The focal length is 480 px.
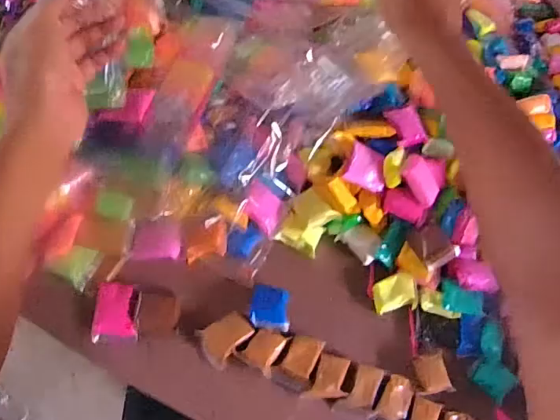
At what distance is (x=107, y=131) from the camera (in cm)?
55.0

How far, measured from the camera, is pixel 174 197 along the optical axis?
575mm

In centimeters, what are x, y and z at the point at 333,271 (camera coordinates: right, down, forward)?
(7.0, 8.1, 62.7)

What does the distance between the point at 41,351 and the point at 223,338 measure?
0.776 m

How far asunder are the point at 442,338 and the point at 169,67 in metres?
0.506

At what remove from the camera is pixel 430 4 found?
384mm

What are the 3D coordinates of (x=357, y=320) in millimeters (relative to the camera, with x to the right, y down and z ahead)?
(101, 141, 602)

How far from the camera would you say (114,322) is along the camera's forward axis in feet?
1.770

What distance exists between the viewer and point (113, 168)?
1.836ft

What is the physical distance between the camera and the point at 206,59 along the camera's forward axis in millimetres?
620

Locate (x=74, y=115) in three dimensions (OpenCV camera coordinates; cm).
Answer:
(-15.6, -7.2, 34.1)

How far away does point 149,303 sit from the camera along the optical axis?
1.841 ft

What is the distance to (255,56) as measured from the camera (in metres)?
0.689

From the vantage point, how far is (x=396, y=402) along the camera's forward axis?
1.769ft
